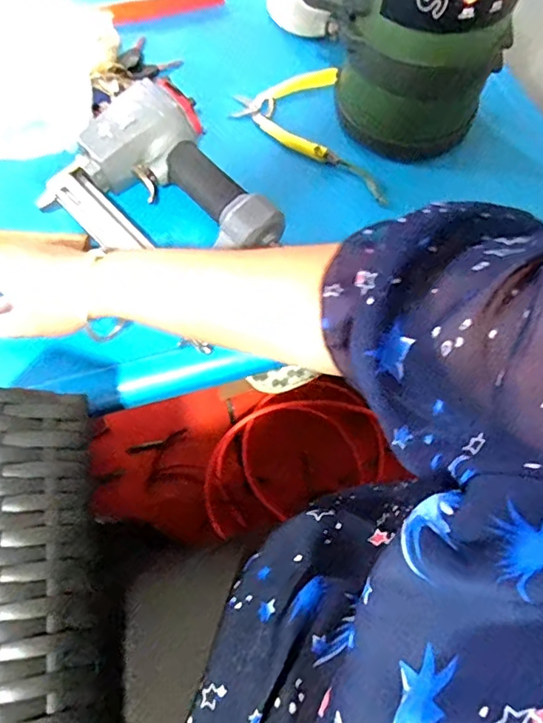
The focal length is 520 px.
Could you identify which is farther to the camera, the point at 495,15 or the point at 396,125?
the point at 396,125

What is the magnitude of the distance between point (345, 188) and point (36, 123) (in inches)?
12.38

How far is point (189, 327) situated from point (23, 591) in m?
0.181

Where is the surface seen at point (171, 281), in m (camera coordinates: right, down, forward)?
(-0.066, -0.053, 0.346)

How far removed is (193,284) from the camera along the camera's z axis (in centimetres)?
34.6

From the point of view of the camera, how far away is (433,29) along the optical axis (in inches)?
16.69

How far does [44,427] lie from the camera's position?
30.3 centimetres

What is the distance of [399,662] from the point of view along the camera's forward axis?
0.205 meters

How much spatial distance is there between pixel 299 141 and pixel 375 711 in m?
0.497

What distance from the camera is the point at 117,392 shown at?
44.0 centimetres

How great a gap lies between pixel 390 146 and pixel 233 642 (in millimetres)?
475

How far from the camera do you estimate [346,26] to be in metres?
0.472

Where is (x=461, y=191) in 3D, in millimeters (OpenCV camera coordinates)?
(199, -178, 550)

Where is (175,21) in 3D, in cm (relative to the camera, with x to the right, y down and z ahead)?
(-11.6, -41.3, 63.6)

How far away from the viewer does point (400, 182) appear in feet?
1.765

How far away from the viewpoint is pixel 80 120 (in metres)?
0.537

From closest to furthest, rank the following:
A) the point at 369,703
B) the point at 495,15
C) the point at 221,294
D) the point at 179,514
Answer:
the point at 369,703, the point at 221,294, the point at 495,15, the point at 179,514

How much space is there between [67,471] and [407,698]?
20.9 cm

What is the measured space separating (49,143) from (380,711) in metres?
0.547

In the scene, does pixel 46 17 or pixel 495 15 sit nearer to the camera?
pixel 495 15

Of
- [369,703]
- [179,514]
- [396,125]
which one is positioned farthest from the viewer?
[179,514]

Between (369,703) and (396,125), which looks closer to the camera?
(369,703)

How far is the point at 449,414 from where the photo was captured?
25.2cm
